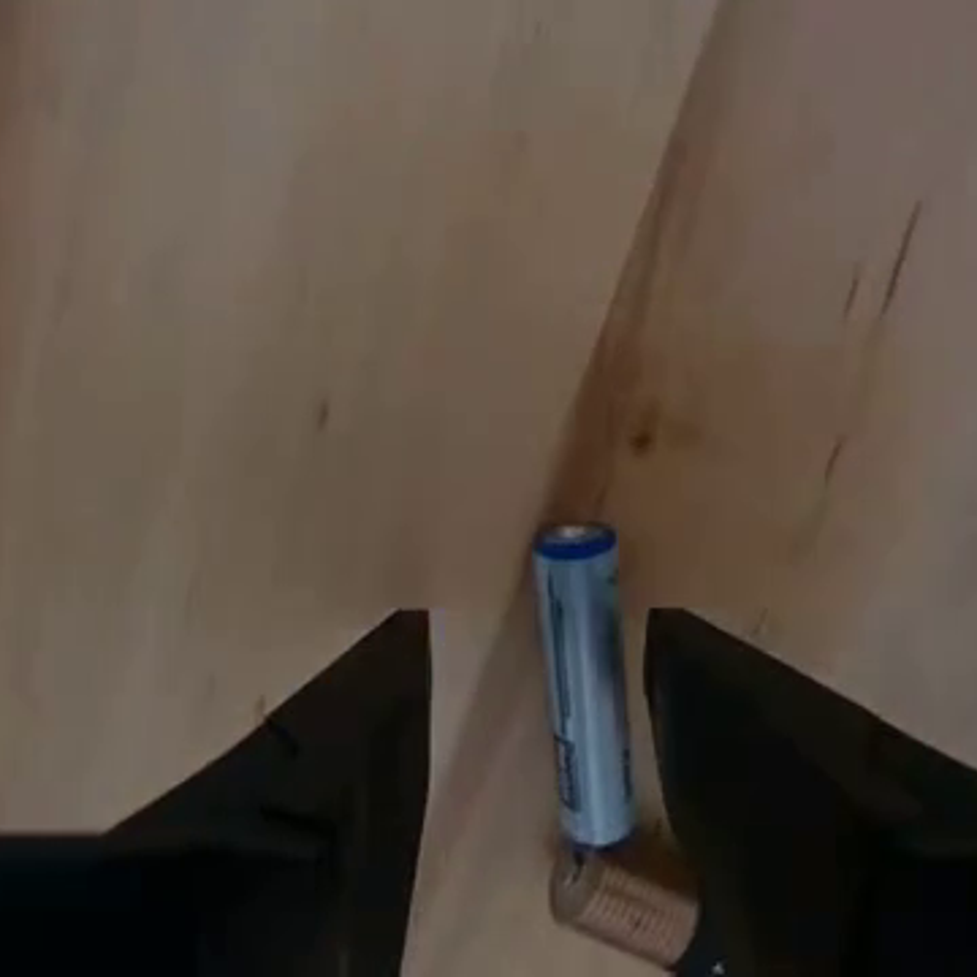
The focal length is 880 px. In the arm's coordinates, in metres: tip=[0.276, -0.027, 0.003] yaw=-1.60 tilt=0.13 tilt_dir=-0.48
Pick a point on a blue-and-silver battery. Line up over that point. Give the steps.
Blue-and-silver battery: at (582, 682)
Spot straight below the gripper: (532, 649)
Offset right in the image ≈ 0.006 m
Offset up in the image ≈ -0.004 m
Image right, in the arm's axes = (cos(yaw), sin(yaw)) = (cos(-1.60), sin(-1.60)) = (-0.029, -1.000)
Image up, in the arm's axes = (-sin(yaw), cos(yaw)) = (1.000, -0.029)
Move = offset right × image right + offset up × image up = 0.006 × (-0.029, -1.000) + (-0.004) × (1.000, -0.029) = (-0.004, -0.006) m
Target = tip + move = (0.276, -0.027) + (-0.004, -0.006) = (0.272, -0.033) m
Distance to move = √((-0.004)² + (-0.006)²) = 0.007 m
Lined up before moving (within 0.02 m)? 0.007 < 0.02, so yes
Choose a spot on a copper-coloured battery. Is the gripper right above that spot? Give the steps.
Copper-coloured battery: at (636, 896)
Spot straight below the gripper: (532, 649)
Offset right in the image ≈ 0.015 m
Offset up in the image ≈ -0.036 m
Image right, in the arm's axes = (cos(yaw), sin(yaw)) = (cos(-1.60), sin(-1.60)) = (-0.029, -1.000)
Image up, in the arm's axes = (-sin(yaw), cos(yaw)) = (1.000, -0.029)
Move = offset right × image right + offset up × image up = 0.015 × (-0.029, -1.000) + (-0.036) × (1.000, -0.029) = (-0.036, -0.014) m
Target = tip + move = (0.276, -0.027) + (-0.036, -0.014) = (0.240, -0.041) m
Distance to move = √((-0.036)² + (-0.014)²) = 0.039 m
Lined up (within 0.02 m)? 0.039 ≥ 0.02, so no
